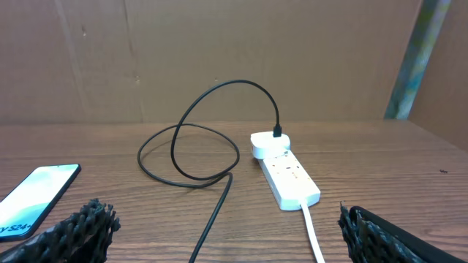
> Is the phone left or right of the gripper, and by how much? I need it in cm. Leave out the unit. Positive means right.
-29.5
